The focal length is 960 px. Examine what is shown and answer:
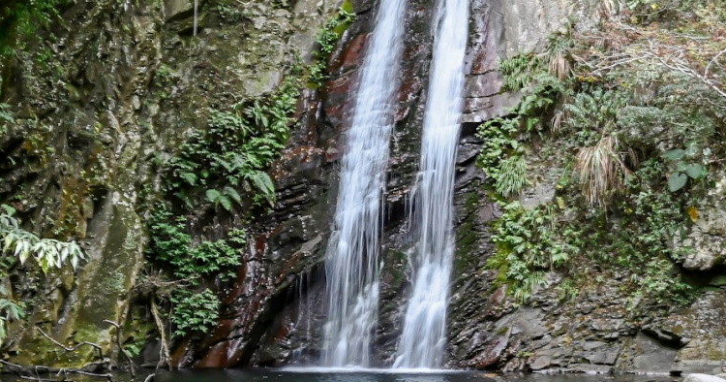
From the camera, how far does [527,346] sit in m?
12.3

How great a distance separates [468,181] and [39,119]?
5.83 metres

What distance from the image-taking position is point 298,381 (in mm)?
10756

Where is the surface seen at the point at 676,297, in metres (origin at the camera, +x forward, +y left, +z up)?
(12.30, -3.99, -1.35)

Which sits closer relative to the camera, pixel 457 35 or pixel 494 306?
pixel 494 306

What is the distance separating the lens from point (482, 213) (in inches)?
527

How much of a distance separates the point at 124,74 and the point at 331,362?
4.78m

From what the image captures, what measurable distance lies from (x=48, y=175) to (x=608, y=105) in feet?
24.3

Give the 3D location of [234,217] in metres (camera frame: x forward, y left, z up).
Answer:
(13.87, 1.85, -0.39)

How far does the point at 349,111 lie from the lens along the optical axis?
14647 mm

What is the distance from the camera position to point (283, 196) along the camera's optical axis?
14019 millimetres

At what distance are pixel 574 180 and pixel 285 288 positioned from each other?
4274mm

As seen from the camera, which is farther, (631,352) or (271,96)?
(271,96)

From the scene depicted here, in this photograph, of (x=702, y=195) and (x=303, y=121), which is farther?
(x=303, y=121)

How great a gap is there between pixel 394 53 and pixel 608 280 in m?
4.86

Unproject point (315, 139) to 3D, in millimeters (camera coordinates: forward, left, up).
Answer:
(14605, 729, 785)

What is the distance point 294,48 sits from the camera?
15.7m

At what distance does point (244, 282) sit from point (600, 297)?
483cm

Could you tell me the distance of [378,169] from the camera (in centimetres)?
1372

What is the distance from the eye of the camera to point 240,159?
14.1m

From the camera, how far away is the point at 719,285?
12139 millimetres
